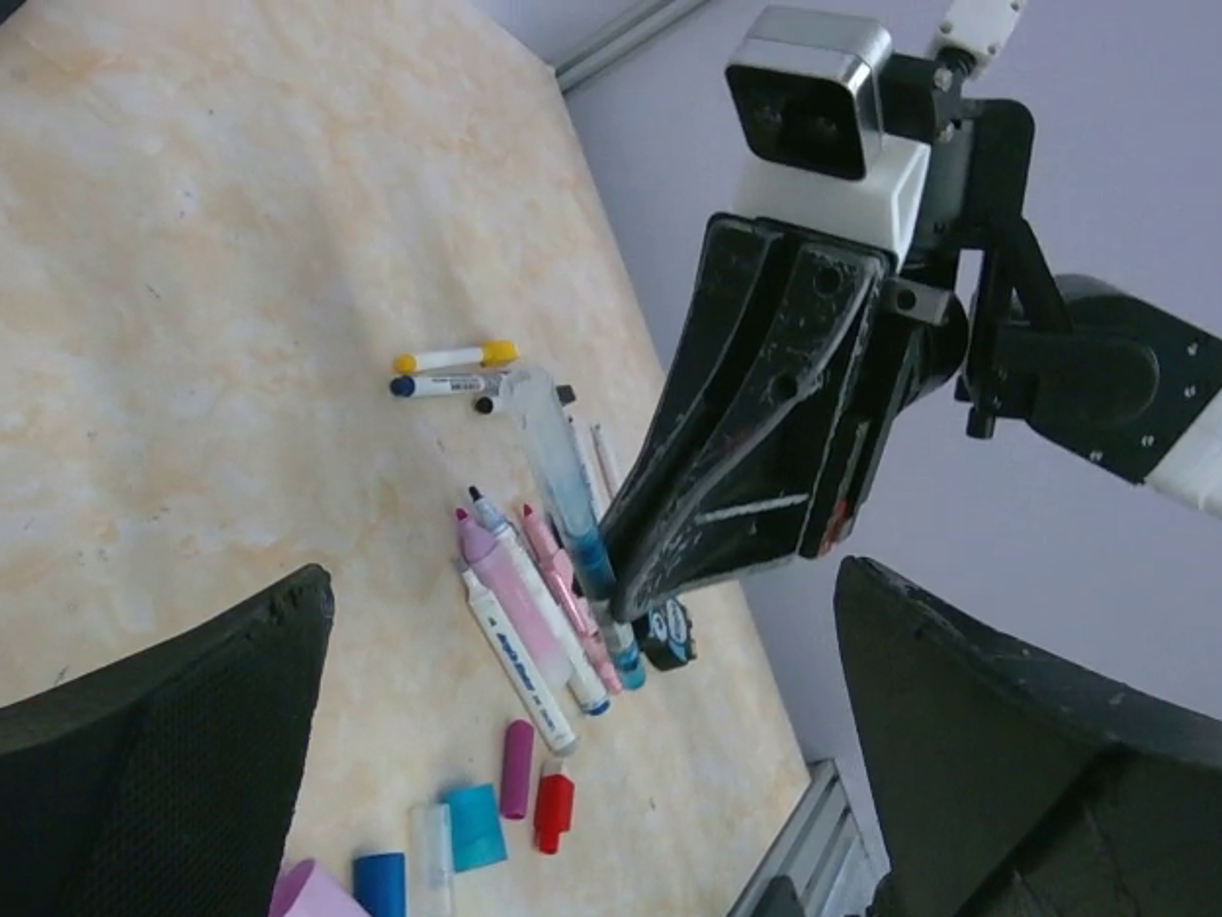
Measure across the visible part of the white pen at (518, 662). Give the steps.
True span: about 10.7 cm
Edge pixels: (462, 561), (568, 752)
Span in pixels = sqrt((568 - 462)^2 + (752 - 561)^2) = 218 px
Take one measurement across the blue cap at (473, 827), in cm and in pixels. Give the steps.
True span: about 3.0 cm
Edge pixels: (466, 789), (482, 866)
Span in pixels = sqrt((482 - 466)^2 + (866 - 789)^2) = 79 px
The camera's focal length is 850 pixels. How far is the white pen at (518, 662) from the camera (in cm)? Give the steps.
Depth = focal length * true span / span in pixels = 850 * 10.7 / 218 = 41.7 cm
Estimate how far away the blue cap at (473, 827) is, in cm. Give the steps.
Depth = focal length * true span / span in pixels = 850 * 3.0 / 79 = 32.3 cm
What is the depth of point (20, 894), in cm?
6.5
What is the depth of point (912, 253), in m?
0.31
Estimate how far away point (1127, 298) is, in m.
0.30
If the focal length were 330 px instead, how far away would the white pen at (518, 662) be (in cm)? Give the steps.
Depth = focal length * true span / span in pixels = 330 * 10.7 / 218 = 16.2 cm
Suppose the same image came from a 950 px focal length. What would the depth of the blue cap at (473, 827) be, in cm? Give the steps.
Depth = focal length * true span / span in pixels = 950 * 3.0 / 79 = 36.1 cm
